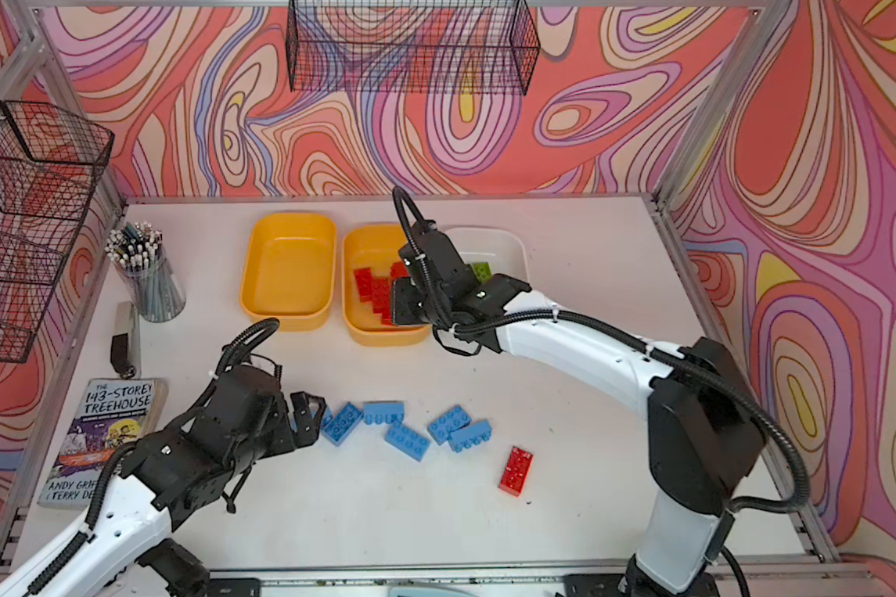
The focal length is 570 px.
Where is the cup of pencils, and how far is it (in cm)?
(136, 251), 91.5 cm
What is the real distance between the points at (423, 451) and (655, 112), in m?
0.80
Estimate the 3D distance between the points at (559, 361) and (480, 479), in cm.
36.2
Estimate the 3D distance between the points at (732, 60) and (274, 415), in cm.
99.5
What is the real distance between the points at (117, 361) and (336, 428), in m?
0.37
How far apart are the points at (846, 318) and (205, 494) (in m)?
0.87
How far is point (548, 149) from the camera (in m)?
1.20
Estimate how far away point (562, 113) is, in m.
1.14
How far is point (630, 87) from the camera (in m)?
1.09
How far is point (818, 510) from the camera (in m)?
0.87
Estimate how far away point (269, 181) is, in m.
1.26
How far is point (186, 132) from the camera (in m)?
1.16
